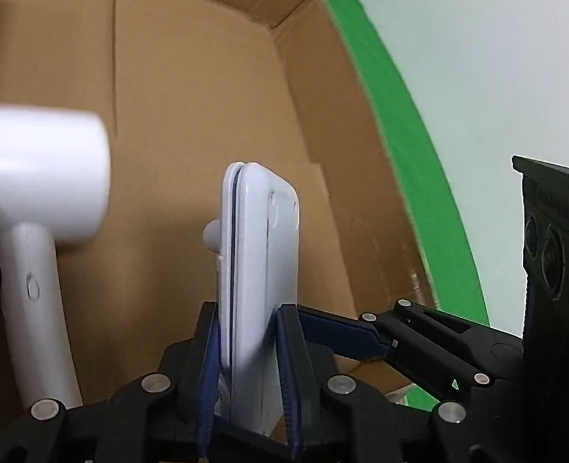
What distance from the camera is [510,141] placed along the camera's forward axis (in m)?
0.563

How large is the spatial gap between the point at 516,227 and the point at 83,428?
688 mm

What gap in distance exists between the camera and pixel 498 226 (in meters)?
0.592

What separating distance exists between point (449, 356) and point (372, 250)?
17.5 centimetres

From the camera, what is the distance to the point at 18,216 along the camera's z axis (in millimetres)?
98

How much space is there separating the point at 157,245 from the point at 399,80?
65.1cm

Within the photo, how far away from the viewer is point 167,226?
19.0cm

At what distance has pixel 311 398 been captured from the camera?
7.7cm

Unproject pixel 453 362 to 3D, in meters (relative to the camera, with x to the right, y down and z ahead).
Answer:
(0.055, 0.042, 0.104)

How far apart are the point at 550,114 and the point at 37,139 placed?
2.345 feet

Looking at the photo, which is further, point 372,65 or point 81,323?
point 372,65

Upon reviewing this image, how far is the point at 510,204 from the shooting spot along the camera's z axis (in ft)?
1.883

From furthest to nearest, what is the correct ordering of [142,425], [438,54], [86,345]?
1. [438,54]
2. [86,345]
3. [142,425]

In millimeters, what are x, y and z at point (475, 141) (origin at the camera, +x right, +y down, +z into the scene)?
(369, -165, 613)

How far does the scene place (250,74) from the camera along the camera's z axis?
0.940ft

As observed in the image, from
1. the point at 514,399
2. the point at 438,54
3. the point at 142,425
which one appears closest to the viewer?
the point at 142,425

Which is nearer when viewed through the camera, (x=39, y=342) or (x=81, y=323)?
(x=39, y=342)

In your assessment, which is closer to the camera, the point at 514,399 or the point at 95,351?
the point at 514,399

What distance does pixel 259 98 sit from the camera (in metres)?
0.283

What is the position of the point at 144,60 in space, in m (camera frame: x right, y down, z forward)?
(-0.092, -0.115, 0.212)

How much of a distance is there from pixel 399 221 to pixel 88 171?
0.716ft

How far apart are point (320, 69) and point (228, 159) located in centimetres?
14.5

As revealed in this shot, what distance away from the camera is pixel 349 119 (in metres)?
0.295
